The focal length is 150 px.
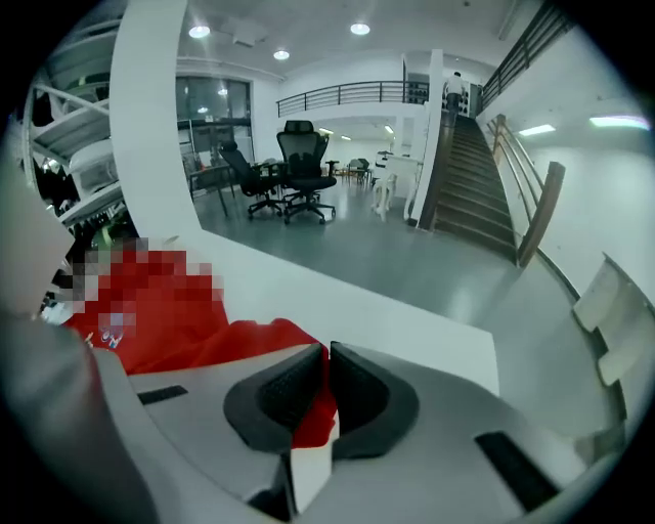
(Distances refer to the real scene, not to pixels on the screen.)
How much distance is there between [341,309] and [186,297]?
20.9 centimetres

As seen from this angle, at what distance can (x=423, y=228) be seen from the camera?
1650mm

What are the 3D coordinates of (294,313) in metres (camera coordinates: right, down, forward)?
(-0.038, 0.052, 0.170)

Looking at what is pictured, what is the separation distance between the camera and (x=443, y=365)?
11.4cm

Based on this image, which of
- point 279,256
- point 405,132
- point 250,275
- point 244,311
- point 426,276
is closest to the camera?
point 244,311

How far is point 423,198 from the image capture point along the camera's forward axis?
1.49m

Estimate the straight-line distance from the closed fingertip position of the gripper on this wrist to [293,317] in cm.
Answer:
6.7

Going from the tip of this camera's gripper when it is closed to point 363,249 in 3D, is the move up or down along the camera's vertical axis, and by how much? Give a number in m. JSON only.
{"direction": "up", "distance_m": 0.214}

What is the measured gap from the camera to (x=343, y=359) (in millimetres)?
87

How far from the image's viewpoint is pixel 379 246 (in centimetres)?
136.1

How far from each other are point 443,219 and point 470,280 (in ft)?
3.22

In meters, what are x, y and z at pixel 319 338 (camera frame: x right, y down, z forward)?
(-0.007, 0.071, 0.147)

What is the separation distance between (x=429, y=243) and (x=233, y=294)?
1.73m

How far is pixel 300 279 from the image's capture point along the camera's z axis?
8.53 inches

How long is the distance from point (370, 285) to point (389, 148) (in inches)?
192.13

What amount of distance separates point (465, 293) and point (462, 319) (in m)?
0.27

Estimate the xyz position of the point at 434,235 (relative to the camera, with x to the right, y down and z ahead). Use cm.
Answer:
(123.1, -36.7, 155.0)

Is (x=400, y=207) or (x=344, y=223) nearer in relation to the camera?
(x=344, y=223)

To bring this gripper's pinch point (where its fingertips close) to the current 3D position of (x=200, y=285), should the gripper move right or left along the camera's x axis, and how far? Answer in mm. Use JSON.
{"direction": "left", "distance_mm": 170}

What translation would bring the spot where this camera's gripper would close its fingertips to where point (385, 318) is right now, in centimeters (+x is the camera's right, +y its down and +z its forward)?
(7.2, 0.5, 5.7)

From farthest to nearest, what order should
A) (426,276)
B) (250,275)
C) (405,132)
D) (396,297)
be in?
(405,132)
(426,276)
(396,297)
(250,275)

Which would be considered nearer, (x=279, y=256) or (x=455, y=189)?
(x=279, y=256)

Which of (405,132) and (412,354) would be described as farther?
(405,132)

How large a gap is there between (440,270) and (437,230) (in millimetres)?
889

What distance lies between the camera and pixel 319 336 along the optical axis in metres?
0.15

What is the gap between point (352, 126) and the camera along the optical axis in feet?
12.53

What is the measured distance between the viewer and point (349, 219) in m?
1.83
